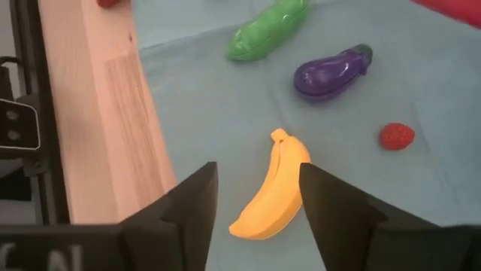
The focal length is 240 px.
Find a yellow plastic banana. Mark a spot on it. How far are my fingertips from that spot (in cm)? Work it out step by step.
Where the fingertips would meet: pixel (263, 176), depth ≈ 10.9 cm
Yellow plastic banana: pixel (269, 197), depth ≈ 18.4 cm
Forward = object depth - fingertip depth = 18.4 - 10.9 = 7.5 cm
Right of the fingertips ≈ 1.2 cm
Down from the fingertips ≈ 2.9 cm
Distance = sqrt(forward^2 + right^2 + down^2) = sqrt(7.5^2 + 1.2^2 + 2.9^2) = 8.1 cm
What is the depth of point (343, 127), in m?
0.212
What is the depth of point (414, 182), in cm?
20.1
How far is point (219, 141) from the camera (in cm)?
22.1
